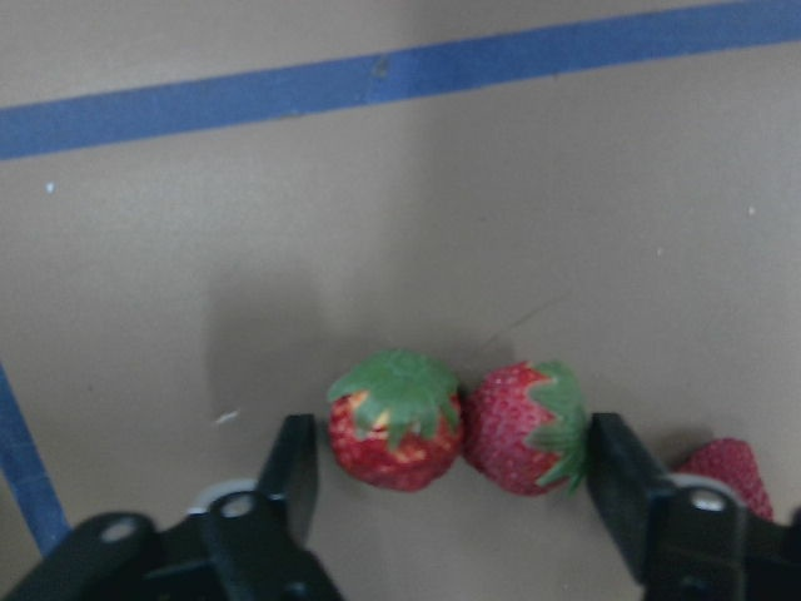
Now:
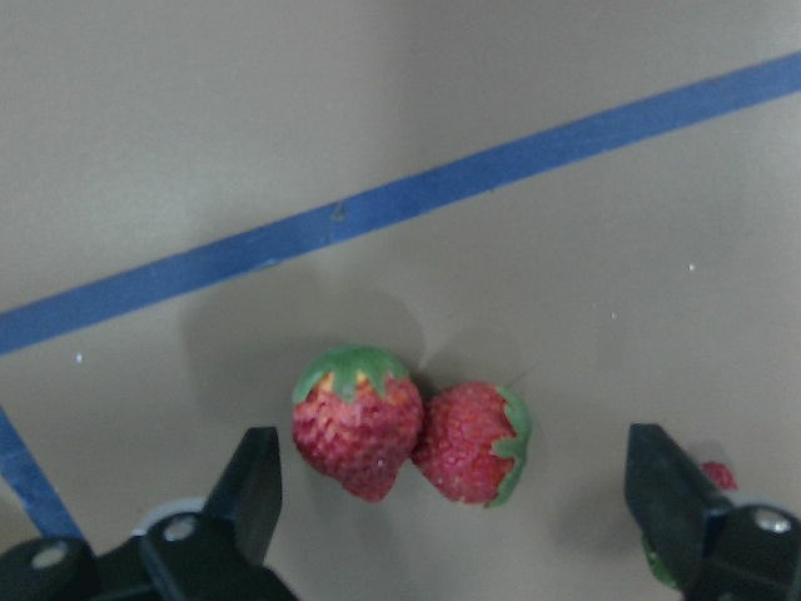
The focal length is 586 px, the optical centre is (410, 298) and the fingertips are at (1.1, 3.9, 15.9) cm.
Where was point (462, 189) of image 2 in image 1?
[523, 67]
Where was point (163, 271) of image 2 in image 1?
[166, 98]
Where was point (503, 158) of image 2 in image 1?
[573, 38]
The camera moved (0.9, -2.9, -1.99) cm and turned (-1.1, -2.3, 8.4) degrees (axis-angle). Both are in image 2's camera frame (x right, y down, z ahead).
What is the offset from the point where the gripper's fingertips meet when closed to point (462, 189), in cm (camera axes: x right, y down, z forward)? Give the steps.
Match in image 1: (523, 67)
Lens distortion: small
With the camera's turn undone = (523, 67) rotated by (1.1, 2.3, -8.4) degrees = (512, 36)
Disparity in y = 36 - 189 = -153 px
Pixels from centre = 36 - 298 = -262 px
Depth = (focal length · move down - pixels from centre · move ahead) / disparity = (586 · (-2.9) - (-262) · (-1.99)) / (-153) = (-1699.4 - 521.38) / (-153) = -2220.78 / (-153) = 14.5 cm
Right of the camera = (x - centre x) · depth / focal length = (462 - 410) · 14.5 / 586 = 1.3 cm
Down from the camera = (y - centre y) · depth / focal length = (189 - 298) · 14.5 / 586 = -2.7 cm
Offset = (right, down, depth) - fingertips = (1.3, -2.7, 14.5) - (1.1, 3.9, 15.9) = (0.2, -6.6, -1.4) cm
Would closing now pinch that exact spot? no
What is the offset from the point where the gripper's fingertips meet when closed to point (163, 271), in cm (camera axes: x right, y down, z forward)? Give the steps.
Match in image 1: (166, 98)
Lens distortion: small
With the camera's turn undone = (166, 98) rotated by (1.1, 2.3, -8.4) degrees = (165, 125)
Disparity in y = 125 - 271 = -146 px
Pixels from centre = 125 - 298 = -173 px
Depth = (focal length · move down - pixels from centre · move ahead) / disparity = (586 · (-2.9) - (-173) · (-1.99)) / (-146) = (-1699.4 - 344.27) / (-146) = -2043.67 / (-146) = 14.0 cm
Right of the camera = (x - centre x) · depth / focal length = (163 - 410) · 14.0 / 586 = -5.9 cm
Down from the camera = (y - centre y) · depth / focal length = (271 - 298) · 14.0 / 586 = -0.6 cm
Offset = (right, down, depth) - fingertips = (-5.9, -0.6, 14.0) - (1.1, 3.9, 15.9) = (-7.0, -4.5, -1.9) cm
Would closing now pinch that exact spot? no
